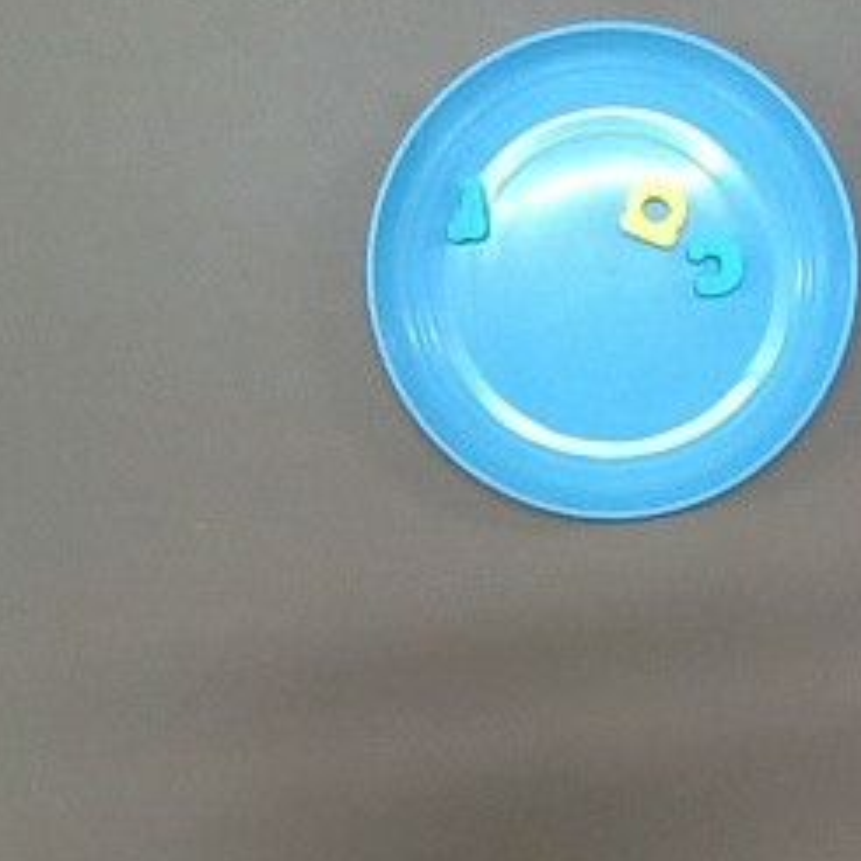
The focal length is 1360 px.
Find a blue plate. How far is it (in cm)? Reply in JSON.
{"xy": [614, 253], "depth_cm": 56.4}
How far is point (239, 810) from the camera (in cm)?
60.1
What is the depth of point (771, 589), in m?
0.593
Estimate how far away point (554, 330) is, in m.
0.568
